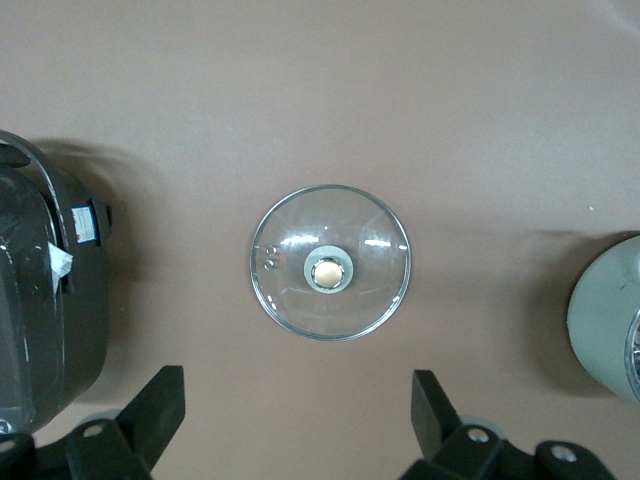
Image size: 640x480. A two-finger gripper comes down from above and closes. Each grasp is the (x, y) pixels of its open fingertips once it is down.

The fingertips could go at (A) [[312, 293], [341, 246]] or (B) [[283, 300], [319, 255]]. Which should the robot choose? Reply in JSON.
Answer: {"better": "A", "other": "finger_hits_object"}

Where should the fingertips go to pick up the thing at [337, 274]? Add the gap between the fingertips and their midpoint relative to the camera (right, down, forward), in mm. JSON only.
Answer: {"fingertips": [[323, 243], [335, 298]], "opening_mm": 82, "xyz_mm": [9, 38, 551]}

